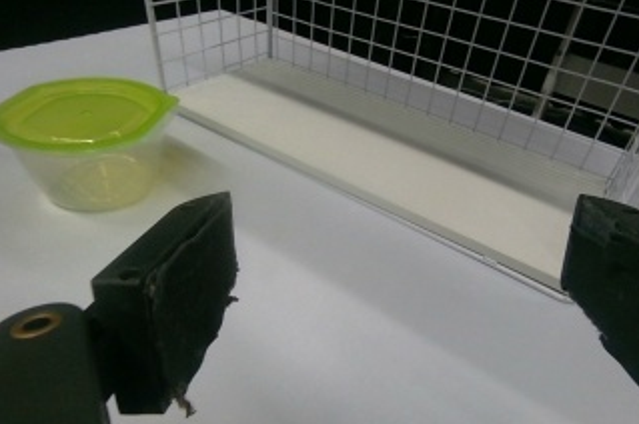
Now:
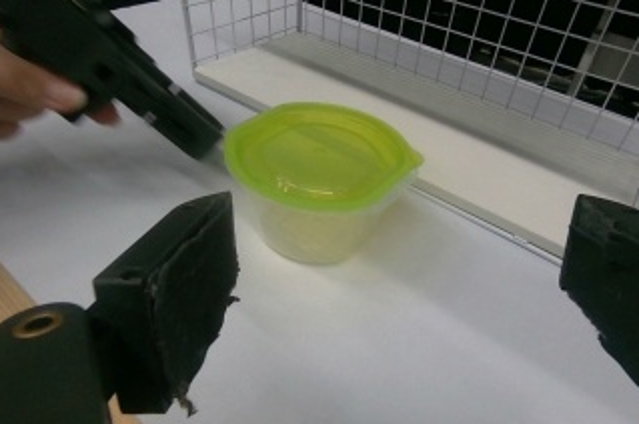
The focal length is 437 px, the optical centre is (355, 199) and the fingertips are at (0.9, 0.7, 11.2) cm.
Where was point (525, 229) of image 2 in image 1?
[494, 249]
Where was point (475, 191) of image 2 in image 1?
[445, 213]
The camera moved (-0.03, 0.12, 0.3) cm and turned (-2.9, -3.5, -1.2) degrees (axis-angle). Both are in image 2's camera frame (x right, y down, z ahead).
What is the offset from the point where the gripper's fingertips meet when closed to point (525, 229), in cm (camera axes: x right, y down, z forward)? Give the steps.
Match in image 1: (494, 249)
Lens distortion: small
With the camera's turn undone = (494, 249) rotated by (2.9, 3.5, 1.2) degrees = (522, 231)
Disparity in x = 522 - 525 = -3 px, too small to triangulate
Depth ~ 29.0 cm
Right of the camera = (x - centre x) * depth / focal length = (525 - 355) * 29.0 / 437 = 11.3 cm
Down from the camera = (y - centre y) * depth / focal length = (229 - 199) * 29.0 / 437 = 2.0 cm
From the fingertips = (right, down, depth) - fingertips = (11.3, 2.0, 29.0) - (0.9, 0.7, 11.2) = (10.4, 1.3, 17.8) cm
Is that point where the fingertips would close? no
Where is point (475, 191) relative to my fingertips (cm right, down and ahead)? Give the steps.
Match in image 1: (445, 213)
Lens distortion: small
With the camera's turn undone = (445, 213) rotated by (2.9, 3.5, 1.2) degrees = (473, 193)
Disparity in x = 473 - 475 = -2 px, too small to triangulate
Depth ~ 31.6 cm
Right of the camera = (x - centre x) * depth / focal length = (475 - 355) * 31.6 / 437 = 8.7 cm
Down from the camera = (y - centre y) * depth / focal length = (191 - 199) * 31.6 / 437 = -0.6 cm
From the fingertips = (right, down, depth) - fingertips = (8.7, -0.6, 31.6) - (0.9, 0.7, 11.2) = (7.8, -1.3, 20.4) cm
Is that point where the fingertips would close? no
